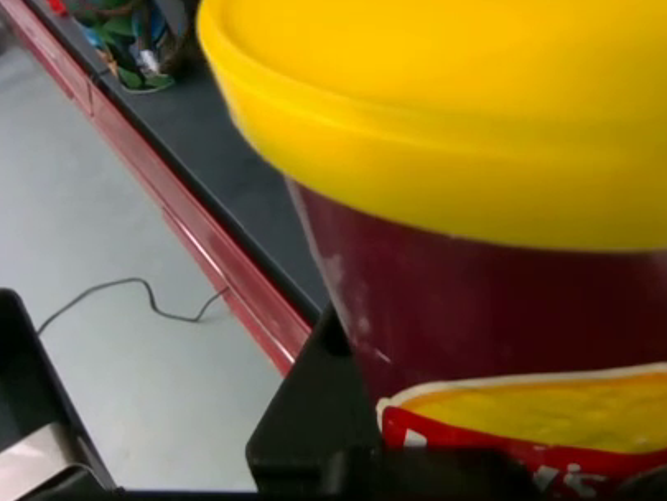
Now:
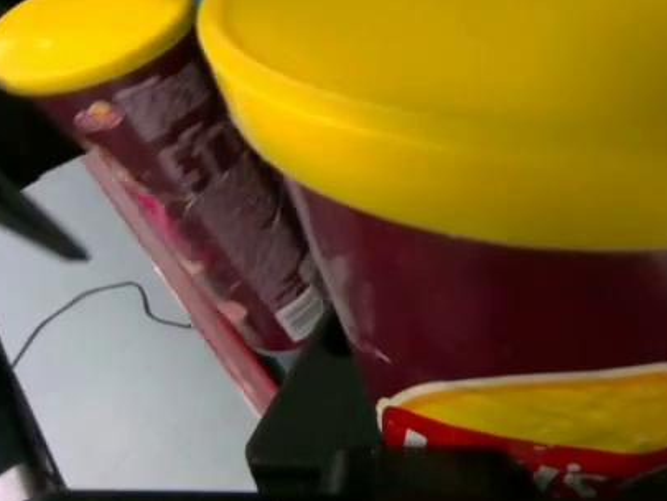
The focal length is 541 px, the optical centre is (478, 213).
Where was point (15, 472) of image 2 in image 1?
[49, 431]
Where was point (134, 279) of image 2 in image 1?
[140, 275]
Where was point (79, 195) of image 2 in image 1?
[90, 191]
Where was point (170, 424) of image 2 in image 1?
[177, 417]
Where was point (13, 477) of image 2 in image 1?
[48, 436]
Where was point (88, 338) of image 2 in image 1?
[95, 332]
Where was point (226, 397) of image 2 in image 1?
[233, 391]
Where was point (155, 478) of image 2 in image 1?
[161, 471]
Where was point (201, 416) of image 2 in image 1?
[208, 409]
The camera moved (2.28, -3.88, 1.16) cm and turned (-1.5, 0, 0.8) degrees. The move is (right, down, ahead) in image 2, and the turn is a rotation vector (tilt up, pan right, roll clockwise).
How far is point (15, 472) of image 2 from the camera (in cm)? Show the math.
In image 1: (49, 431)
Lens distortion: small
Without the rotation = (49, 431) rotated by (1.5, 0, -0.8) degrees = (56, 421)
Shift in y = 421 - 472 = -51 px
Pixels from centre = 421 - 213 = 208 px
Depth = (focal length × move down - pixels from centre × move ahead) / shift = (541 × (-3.88) - 208 × 1.16) / (-51) = (-2099.08 - 241.28) / (-51) = -2340.36 / (-51) = 45.9 cm
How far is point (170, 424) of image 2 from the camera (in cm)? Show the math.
In image 1: (177, 417)
Lens distortion: small
Without the rotation = (177, 417) rotated by (1.5, 0, -0.8) degrees = (183, 405)
Shift in y = 405 - 424 = -19 px
Pixels from centre = 405 - 213 = 192 px
Depth = (focal length × move down - pixels from centre × move ahead) / shift = (541 × (-3.88) - 192 × 1.16) / (-19) = (-2099.08 - 222.72) / (-19) = -2321.8 / (-19) = 122.2 cm
